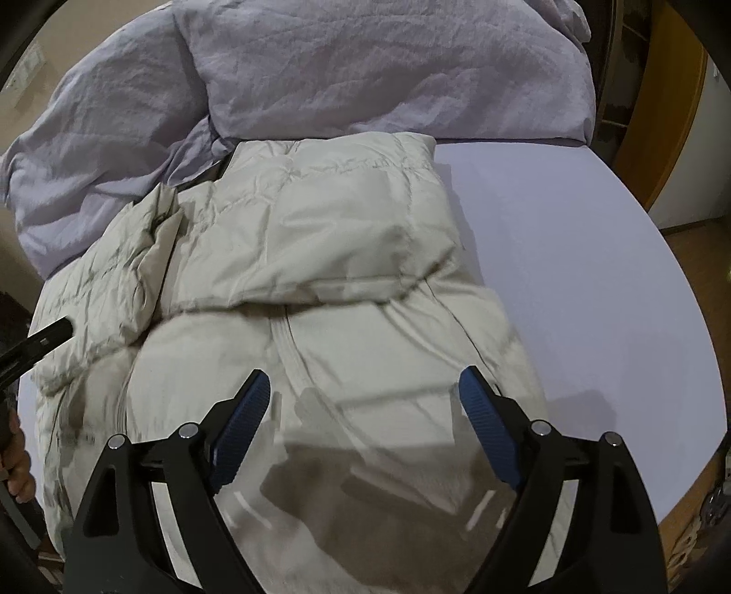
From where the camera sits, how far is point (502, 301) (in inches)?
8.02

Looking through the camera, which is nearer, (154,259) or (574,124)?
(154,259)

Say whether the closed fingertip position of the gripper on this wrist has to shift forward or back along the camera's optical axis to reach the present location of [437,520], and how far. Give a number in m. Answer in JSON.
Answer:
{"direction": "back", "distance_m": 0.025}

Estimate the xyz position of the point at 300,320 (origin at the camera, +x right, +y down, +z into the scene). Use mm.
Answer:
(-42, 16, 176)

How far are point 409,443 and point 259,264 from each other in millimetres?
137

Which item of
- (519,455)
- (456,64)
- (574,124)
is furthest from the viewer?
(574,124)

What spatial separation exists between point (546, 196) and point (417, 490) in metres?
0.302

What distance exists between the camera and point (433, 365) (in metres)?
0.148

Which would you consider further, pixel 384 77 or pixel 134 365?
pixel 384 77

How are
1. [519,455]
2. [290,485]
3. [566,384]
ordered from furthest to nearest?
1. [566,384]
2. [290,485]
3. [519,455]

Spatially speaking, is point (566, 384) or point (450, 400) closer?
point (450, 400)

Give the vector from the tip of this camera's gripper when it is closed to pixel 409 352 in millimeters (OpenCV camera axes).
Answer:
(23, -6, 23)

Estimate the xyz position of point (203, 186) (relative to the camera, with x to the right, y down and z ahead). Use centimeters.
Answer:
(-18.5, -12.4, 26.5)

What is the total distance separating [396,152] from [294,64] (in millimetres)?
177

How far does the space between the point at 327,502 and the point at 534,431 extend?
0.104 meters

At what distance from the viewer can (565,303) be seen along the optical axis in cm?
19.4

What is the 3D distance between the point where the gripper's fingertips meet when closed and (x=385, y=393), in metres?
0.022

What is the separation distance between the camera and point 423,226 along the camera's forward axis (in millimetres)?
167

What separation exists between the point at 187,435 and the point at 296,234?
129mm

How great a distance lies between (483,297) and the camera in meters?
0.167

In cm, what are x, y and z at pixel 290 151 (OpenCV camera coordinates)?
(-9.2, -17.6, 30.1)

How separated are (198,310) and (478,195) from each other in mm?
277

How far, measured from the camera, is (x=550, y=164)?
278mm

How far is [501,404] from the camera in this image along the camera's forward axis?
0.276 feet

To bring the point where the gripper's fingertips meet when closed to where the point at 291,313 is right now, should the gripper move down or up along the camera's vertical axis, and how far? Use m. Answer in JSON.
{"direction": "up", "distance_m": 0.025}

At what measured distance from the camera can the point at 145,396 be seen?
6.11 inches

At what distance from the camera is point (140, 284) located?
0.175 meters
